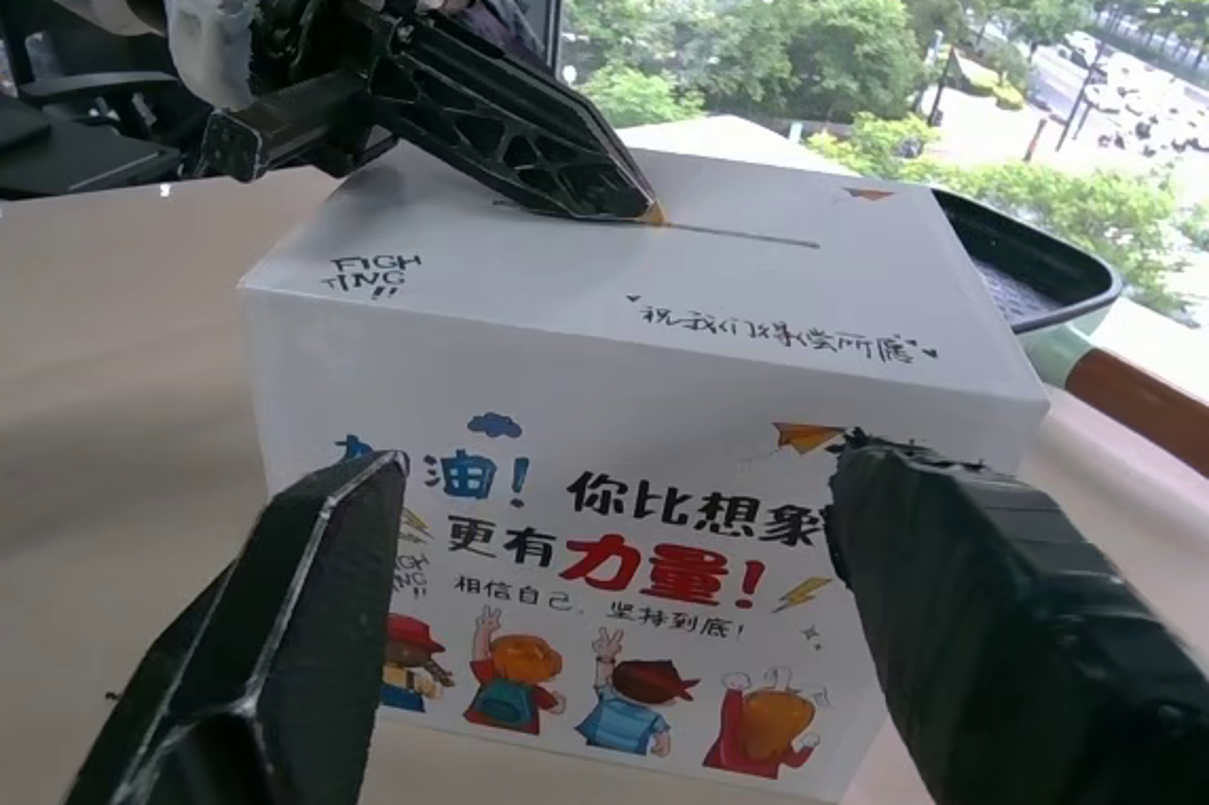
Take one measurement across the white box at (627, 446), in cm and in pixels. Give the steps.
True size ≈ 17.3 cm
Edges: (574, 753), (677, 158)
Size in pixels = √((677 - 574)² + (753 - 158)²) = 604 px
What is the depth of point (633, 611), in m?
0.202
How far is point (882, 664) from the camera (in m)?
0.090
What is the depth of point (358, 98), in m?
0.197
